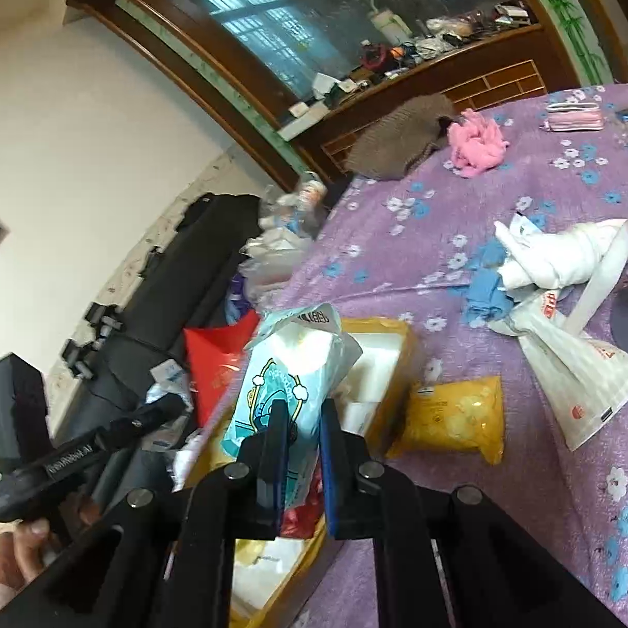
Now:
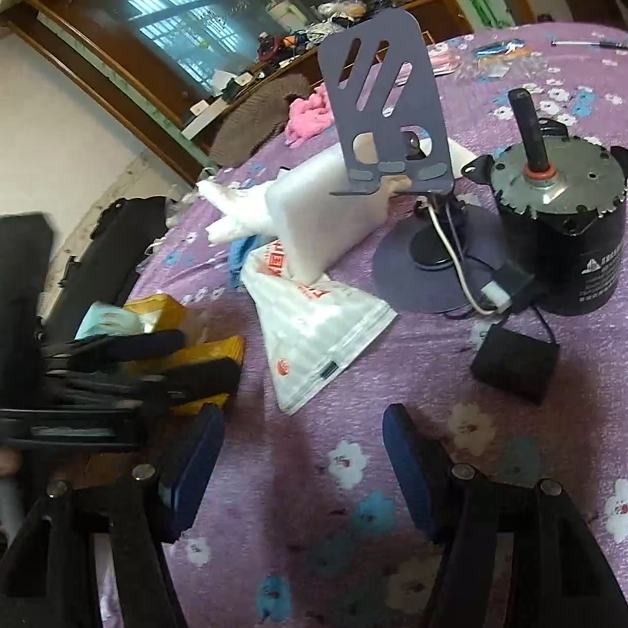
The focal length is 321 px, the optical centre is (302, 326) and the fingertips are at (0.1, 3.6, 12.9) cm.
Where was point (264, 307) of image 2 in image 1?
[565, 359]
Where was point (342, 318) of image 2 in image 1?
[621, 375]
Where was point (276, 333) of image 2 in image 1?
[574, 382]
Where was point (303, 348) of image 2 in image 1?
[597, 397]
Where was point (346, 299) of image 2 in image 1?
[623, 360]
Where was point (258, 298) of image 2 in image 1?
[557, 350]
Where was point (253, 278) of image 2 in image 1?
[549, 330]
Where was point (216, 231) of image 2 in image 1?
[507, 277]
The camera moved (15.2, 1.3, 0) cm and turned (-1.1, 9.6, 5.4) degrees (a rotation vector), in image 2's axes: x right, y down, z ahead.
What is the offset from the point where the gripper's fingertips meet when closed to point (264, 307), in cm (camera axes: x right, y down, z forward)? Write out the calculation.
Same point in image 1: (565, 359)
Lens distortion: too large to triangulate
Depth ~ 16.9 cm
Right of the camera = (x - centre x) * depth / focal length = (264 - 302) * 16.9 / 321 = -2.0 cm
Down from the camera = (y - centre y) * depth / focal length = (307 - 326) * 16.9 / 321 = -1.0 cm
Offset = (right, down, depth) - fingertips = (-2.0, -1.0, 16.9) - (0.1, 3.6, 12.9) = (-2.1, -4.6, 4.0) cm
If I closed now, would that point be between the fingertips? no
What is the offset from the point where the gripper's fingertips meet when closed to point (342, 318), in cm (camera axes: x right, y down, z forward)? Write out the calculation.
Same point in image 1: (621, 375)
Lens distortion: too large to triangulate
Depth ~ 14.5 cm
Right of the camera = (x - centre x) * depth / focal length = (342 - 302) * 14.5 / 321 = 1.8 cm
Down from the camera = (y - centre y) * depth / focal length = (318 - 326) * 14.5 / 321 = -0.4 cm
Offset = (right, down, depth) - fingertips = (1.8, -0.4, 14.5) - (0.1, 3.6, 12.9) = (1.7, -4.0, 1.6) cm
If I closed now, would that point be between the fingertips? no
